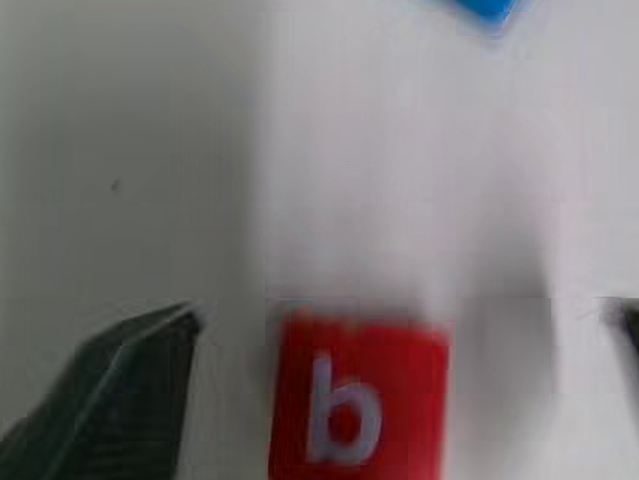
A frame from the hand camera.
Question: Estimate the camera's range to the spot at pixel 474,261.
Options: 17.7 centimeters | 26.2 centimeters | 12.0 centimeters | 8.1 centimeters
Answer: 12.0 centimeters

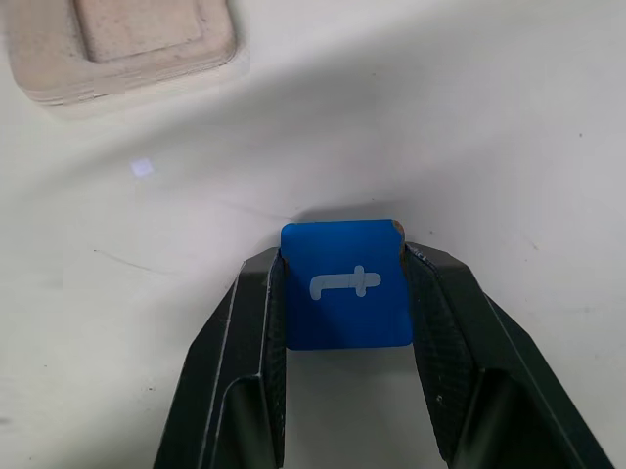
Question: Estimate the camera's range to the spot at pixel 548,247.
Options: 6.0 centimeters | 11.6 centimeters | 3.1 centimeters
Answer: 11.6 centimeters

